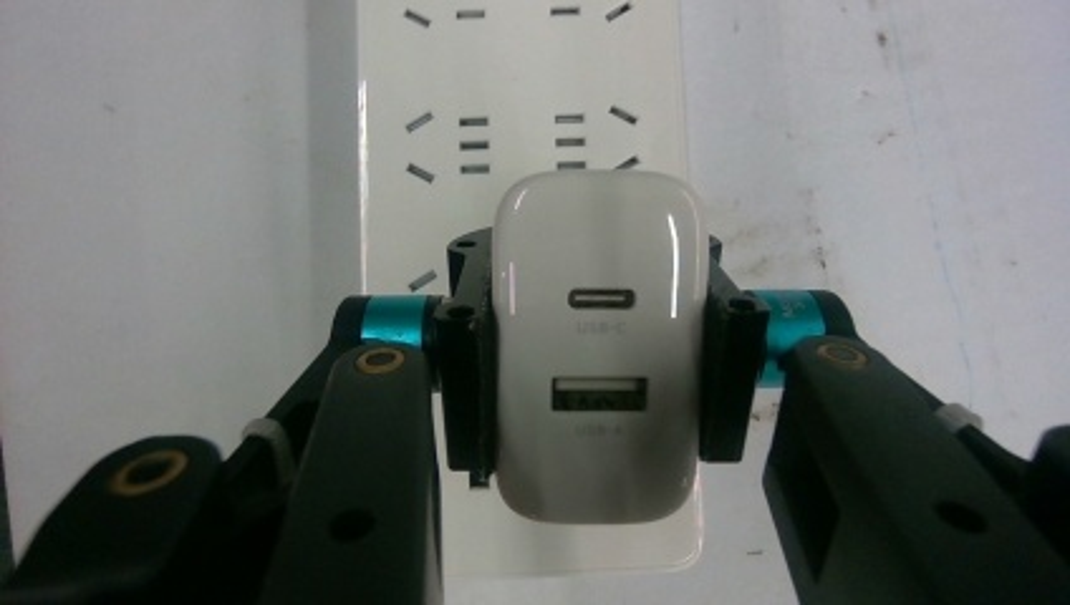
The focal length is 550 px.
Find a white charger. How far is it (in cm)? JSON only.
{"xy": [599, 260], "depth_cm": 8.4}
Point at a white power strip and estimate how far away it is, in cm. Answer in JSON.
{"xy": [518, 89], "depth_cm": 14.5}
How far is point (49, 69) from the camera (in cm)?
17.5
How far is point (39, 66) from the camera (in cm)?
17.5
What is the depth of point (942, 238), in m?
0.17
